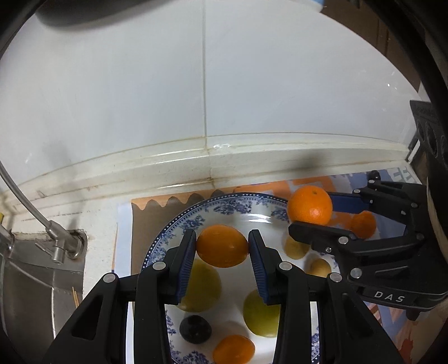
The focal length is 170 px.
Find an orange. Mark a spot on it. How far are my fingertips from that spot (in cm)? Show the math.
Where the fingertips would meet: pixel (221, 234), depth ~ 13.1 cm
Orange: pixel (222, 245), depth ~ 10.7 cm
Ahead = object depth - fingertip depth = 10.7 - 13.1 = -2.4 cm
Right of the fingertips ~ 0.1 cm
Down from the fingertips ~ 0.1 cm
Straight-line distance = sqrt(ahead**2 + right**2 + down**2) = sqrt((-2.4)**2 + 0.1**2 + 0.1**2) = 2.4 cm
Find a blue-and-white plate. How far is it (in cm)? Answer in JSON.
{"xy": [224, 202], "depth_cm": 20.1}
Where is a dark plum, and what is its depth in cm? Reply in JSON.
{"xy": [195, 328], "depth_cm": 10.2}
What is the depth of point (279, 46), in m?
0.13
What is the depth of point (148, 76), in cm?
13.3
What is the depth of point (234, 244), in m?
0.11
